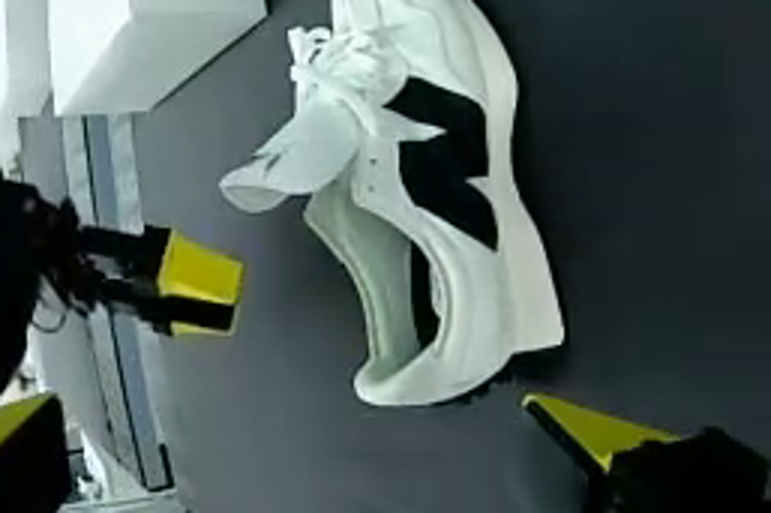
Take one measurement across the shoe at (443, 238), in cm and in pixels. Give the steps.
True span ≈ 23.9 cm
Edge pixels: (304, 30), (519, 352)
Span in pixels = √((519 - 304)² + (352 - 30)²) = 387 px
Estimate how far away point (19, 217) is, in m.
0.296
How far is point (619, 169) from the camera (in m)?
0.306
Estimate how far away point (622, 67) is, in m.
0.298
